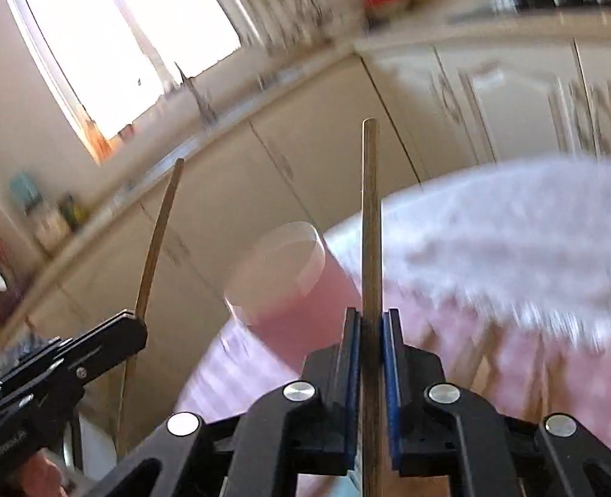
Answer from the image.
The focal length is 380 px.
(1) Tell me the distance from the viewpoint to the spot at (555,213). (Unit: millimetres) Roughly is fine. Say it as you would aloud.
Solution: two hundred seventy-seven millimetres
(2) Estimate how far from the lens the spot at (507,325) is. (Unit: millimetres) Roughly is fine. Say it as you would aloud.
Solution: two hundred thirty-six millimetres
(3) How much is the distance from the spot at (555,213) to the spot at (137,186)? (Unit: millimetres) Roughly is fine. Say it as you would aloud.
Solution: one thousand two hundred eight millimetres
